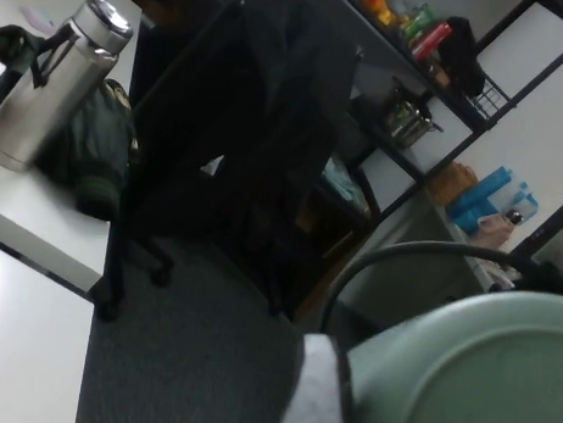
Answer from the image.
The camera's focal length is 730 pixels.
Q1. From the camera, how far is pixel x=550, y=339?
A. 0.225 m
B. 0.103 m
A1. B

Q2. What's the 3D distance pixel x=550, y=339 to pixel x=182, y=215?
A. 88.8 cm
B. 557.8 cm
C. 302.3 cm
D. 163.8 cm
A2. D

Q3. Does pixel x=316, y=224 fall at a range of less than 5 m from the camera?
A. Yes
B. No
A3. A

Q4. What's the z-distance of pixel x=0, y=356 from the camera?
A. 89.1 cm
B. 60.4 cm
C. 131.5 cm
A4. B

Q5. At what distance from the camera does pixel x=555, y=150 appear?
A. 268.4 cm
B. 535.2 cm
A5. A

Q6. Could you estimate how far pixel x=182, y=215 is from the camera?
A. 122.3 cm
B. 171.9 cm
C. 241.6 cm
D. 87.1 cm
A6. B

